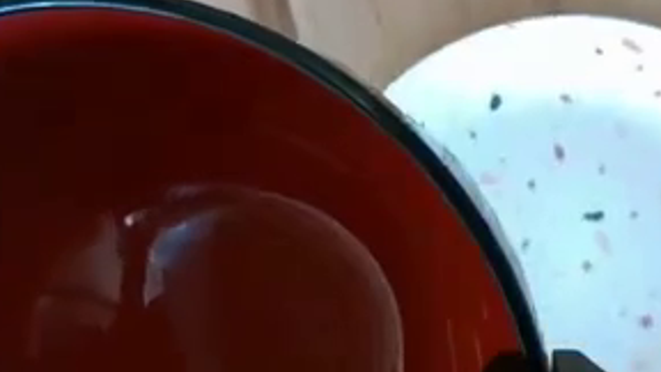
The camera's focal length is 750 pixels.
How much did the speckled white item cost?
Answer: I can't tell its price from a photo.
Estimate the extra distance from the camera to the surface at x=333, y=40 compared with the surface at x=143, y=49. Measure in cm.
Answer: Approx. 17.3 centimeters.
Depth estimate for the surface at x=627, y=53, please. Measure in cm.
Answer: Approx. 26.0 centimeters.
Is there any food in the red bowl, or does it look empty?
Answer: It looks empty
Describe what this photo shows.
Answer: A close view shows part of a shiny red bowl with a dark rim, with light reflecting off its inside. Beside it is a round white item with dark and pinkish speckles, and a light wood-like surface shows at the top. Small dark tips poke in at the bottom edge, likely the gripper's.
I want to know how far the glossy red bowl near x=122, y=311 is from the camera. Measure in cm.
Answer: Approx. 14.8 centimeters.
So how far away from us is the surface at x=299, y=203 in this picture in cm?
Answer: Approx. 13.7 centimeters.
